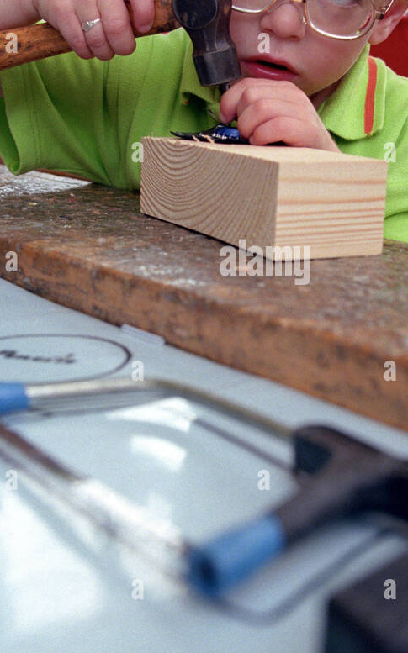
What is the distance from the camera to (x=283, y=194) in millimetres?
588

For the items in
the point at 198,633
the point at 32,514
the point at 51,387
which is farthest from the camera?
the point at 51,387

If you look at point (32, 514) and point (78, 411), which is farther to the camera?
point (78, 411)

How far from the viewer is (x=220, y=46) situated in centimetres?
90

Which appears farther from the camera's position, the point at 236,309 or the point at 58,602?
the point at 236,309

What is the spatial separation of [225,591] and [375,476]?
0.23 feet

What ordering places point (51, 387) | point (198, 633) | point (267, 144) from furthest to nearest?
1. point (267, 144)
2. point (51, 387)
3. point (198, 633)

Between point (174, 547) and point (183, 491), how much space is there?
0.24 ft

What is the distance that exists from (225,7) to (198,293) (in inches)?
18.5

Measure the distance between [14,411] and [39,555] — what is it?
0.10 metres

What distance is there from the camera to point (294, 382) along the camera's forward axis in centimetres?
47

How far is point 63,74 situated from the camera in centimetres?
116

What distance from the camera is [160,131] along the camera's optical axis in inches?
46.1

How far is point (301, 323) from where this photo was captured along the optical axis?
471 mm

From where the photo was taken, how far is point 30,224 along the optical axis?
2.51 feet

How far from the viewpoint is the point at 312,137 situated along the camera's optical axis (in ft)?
2.77

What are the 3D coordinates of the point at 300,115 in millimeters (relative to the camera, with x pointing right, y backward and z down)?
(94, -853, -205)

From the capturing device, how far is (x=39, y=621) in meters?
0.30

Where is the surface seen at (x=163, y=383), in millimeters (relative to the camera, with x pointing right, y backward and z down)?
(-20, -457, 29)

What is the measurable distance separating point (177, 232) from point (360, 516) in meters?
0.44

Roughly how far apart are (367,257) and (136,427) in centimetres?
30

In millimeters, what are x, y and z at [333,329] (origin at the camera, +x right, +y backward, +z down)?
(68, -463, 1)

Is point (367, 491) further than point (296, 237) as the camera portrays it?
No
